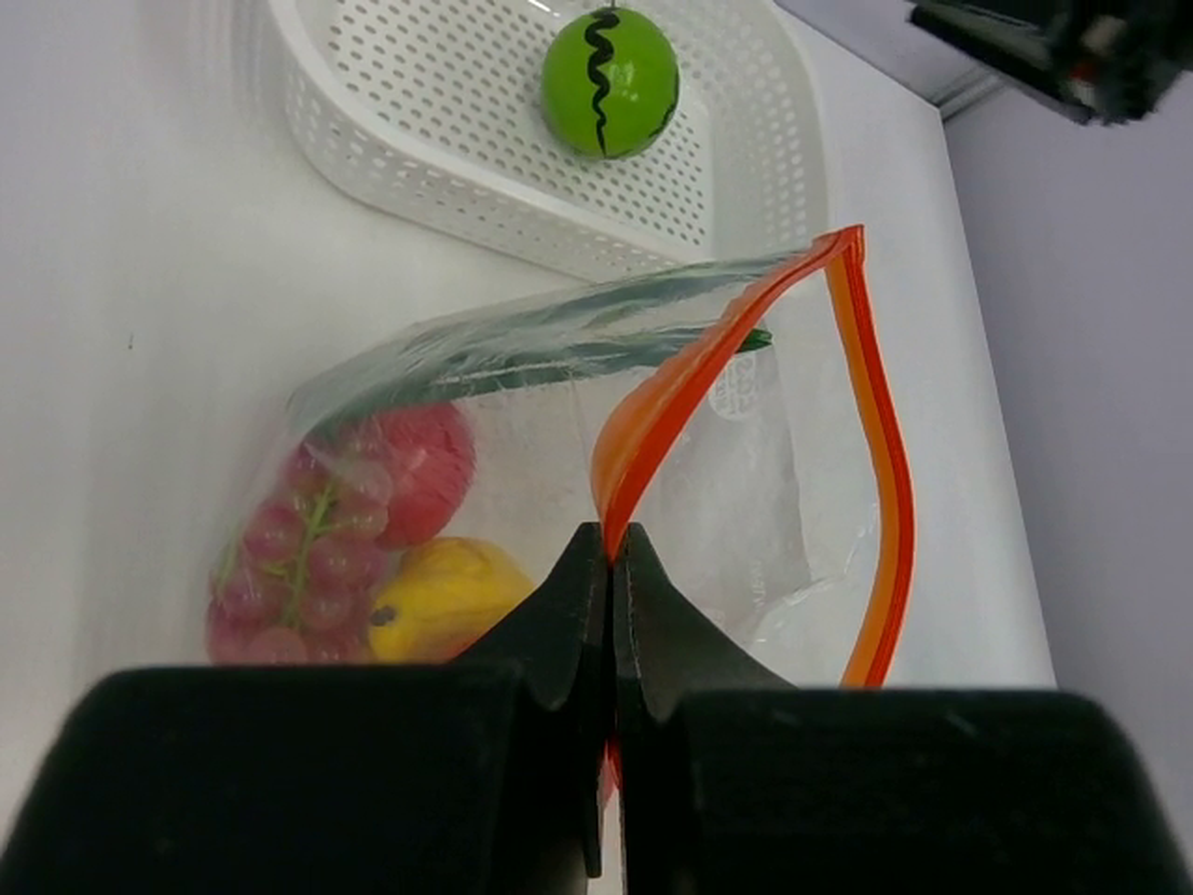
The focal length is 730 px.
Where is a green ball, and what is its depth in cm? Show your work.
Position in the image: (610, 69)
Endpoints: (543, 82), (679, 82)
Size in the image = 679 - 543 = 136 px
Actual size ≈ 8.1 cm
Depth = focal length * actual size / size in the image = 730 * 8.1 / 136 = 43.5 cm
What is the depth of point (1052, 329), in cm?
74.5
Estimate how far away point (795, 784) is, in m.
0.031
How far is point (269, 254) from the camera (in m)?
0.344
